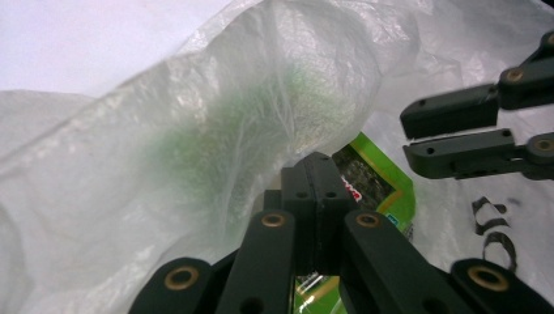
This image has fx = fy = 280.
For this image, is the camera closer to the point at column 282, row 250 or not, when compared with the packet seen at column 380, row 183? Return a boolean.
true
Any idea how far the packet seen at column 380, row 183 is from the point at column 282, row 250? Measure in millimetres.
129 mm
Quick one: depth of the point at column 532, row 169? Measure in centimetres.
10.8 cm
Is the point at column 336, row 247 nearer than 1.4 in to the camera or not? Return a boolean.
false
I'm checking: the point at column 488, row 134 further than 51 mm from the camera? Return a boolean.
true
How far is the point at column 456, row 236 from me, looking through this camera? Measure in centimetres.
18.4 cm
